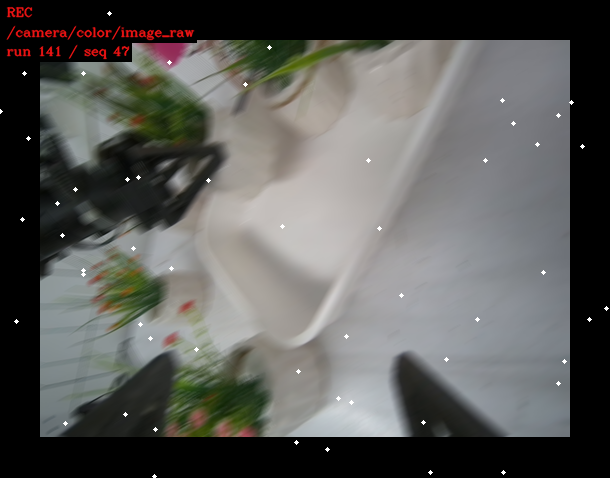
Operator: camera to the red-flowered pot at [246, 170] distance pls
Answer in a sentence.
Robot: The estimated depth of the red-flowered pot at [246, 170] from the camera is 24.5 centimeters.
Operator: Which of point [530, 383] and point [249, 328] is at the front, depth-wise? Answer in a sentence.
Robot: Of point [530, 383] and point [249, 328], the one in front from the camera's view is point [530, 383].
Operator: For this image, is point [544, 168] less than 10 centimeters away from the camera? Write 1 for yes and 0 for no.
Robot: 0
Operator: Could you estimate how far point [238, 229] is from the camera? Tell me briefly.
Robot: The distance from the camera to point [238, 229] is 36.6 centimeters.
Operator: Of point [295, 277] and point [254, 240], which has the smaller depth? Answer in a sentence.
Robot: In this photo, of point [295, 277] and point [254, 240], the one closer to the camera is point [295, 277].
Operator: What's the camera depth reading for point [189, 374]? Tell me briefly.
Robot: The image puts point [189, 374] at a depth of 17.7 centimeters.
